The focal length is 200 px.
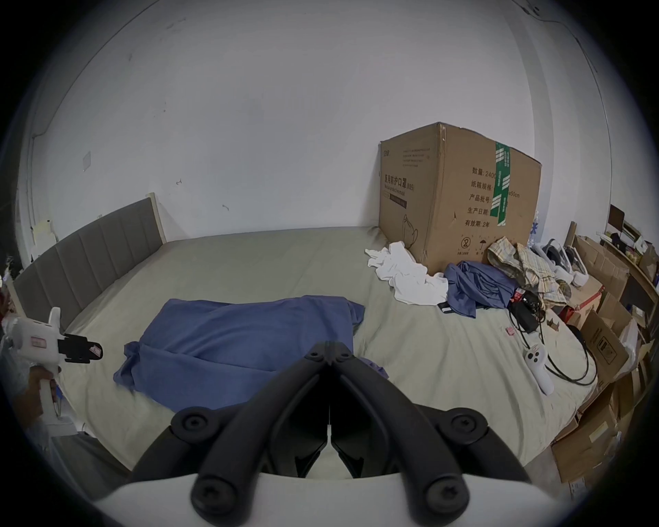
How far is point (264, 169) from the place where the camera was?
38.23 inches

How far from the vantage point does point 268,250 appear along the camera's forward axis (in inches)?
32.98

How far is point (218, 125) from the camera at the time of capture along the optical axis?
81.8 centimetres

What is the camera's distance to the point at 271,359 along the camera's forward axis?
1.159ft

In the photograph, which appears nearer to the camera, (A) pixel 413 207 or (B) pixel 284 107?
(A) pixel 413 207

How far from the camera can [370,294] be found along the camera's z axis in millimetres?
547

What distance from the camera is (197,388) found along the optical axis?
0.272m

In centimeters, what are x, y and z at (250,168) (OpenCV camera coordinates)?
(-44.7, -54.0, 96.1)

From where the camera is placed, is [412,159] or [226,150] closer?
[412,159]

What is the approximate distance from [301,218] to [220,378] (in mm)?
950

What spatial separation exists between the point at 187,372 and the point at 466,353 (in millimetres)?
602

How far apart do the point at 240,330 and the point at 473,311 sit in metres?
0.607

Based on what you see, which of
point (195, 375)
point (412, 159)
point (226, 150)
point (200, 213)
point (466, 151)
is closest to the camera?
point (195, 375)

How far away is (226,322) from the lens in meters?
0.430

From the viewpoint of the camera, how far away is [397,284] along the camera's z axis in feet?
1.745

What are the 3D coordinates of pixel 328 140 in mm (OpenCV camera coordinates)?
(-5, -662, 908)

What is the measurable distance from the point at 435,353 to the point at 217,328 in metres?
0.506

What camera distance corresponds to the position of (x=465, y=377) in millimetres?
282

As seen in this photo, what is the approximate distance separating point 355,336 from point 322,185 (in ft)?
2.834

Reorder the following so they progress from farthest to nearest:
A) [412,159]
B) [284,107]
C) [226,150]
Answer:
[226,150]
[284,107]
[412,159]

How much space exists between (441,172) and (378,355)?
48.8 cm

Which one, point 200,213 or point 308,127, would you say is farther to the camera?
point 200,213

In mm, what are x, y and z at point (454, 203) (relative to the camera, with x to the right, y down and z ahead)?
(364, -176, 474)
